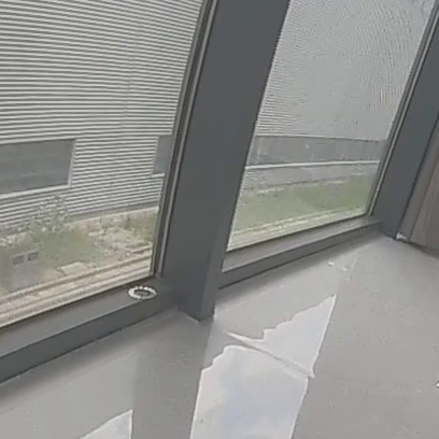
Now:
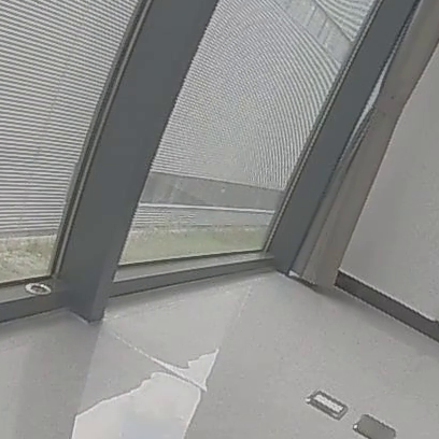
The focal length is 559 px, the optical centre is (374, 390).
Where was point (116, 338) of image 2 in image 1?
[228, 335]
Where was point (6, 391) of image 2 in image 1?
[118, 414]
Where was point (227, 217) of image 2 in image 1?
[326, 173]
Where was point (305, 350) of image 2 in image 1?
[425, 325]
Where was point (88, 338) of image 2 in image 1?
[199, 339]
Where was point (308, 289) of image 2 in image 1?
[418, 252]
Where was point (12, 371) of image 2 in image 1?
[123, 390]
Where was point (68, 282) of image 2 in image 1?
[173, 280]
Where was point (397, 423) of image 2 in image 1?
out of view
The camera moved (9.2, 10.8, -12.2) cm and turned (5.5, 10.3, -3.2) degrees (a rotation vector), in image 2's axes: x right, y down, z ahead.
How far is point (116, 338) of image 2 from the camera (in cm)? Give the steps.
In image 1: (228, 335)
Lens distortion: too large to triangulate
Estimated depth ≈ 147.2 cm
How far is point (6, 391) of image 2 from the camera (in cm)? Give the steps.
In image 1: (118, 414)
Lens distortion: too large to triangulate
Estimated depth ≈ 105.2 cm
